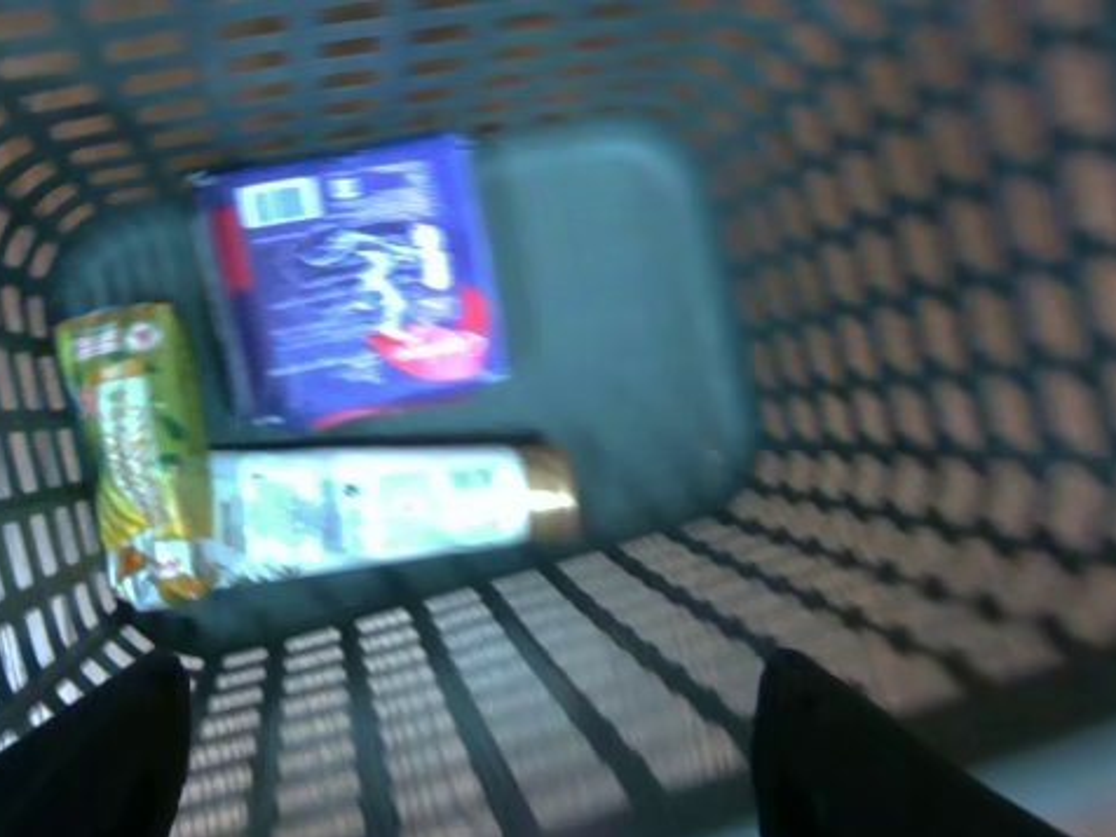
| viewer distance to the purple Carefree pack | 34.7 centimeters |
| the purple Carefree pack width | 12.9 centimeters |
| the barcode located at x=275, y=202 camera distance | 34.6 centimeters |
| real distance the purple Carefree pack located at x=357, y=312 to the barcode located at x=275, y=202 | 6.3 centimeters |
